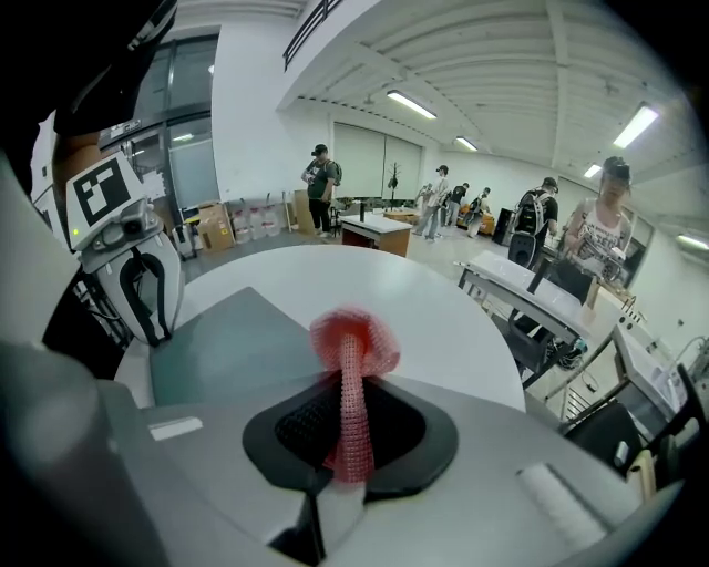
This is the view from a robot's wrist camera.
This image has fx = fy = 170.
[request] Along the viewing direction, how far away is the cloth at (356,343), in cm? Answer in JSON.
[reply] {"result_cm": 10.3}
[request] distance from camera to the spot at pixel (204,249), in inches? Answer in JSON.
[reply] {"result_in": 84.9}
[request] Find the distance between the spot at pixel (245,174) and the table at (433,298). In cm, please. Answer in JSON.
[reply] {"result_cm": 379.7}
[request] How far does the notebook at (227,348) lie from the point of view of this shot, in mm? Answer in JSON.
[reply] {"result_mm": 130}
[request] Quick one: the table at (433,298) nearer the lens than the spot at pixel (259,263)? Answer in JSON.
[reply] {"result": true}
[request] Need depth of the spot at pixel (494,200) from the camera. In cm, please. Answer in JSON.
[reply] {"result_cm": 410.3}
